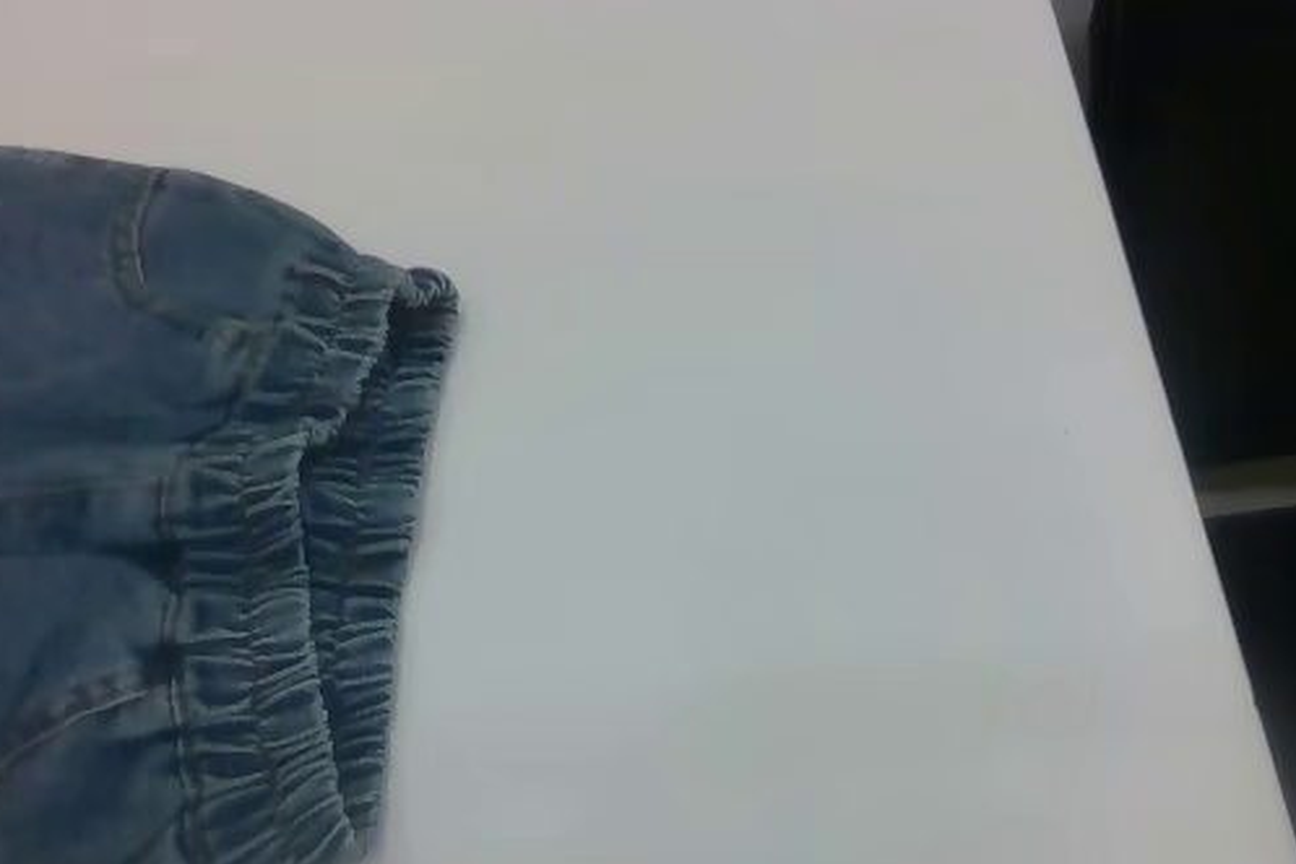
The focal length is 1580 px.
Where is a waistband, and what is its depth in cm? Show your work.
Position in the image: (295, 610)
Edges: (178, 561), (397, 596)
Size in pixels = sqrt((397 - 178)^2 + (596 - 561)^2) = 222 px
True size ≈ 6.6 cm
Depth = focal length * true size / size in pixels = 1580 * 6.6 / 222 = 47.0 cm
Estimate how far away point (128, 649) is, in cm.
45.8
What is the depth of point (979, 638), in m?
0.467
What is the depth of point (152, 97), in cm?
61.4
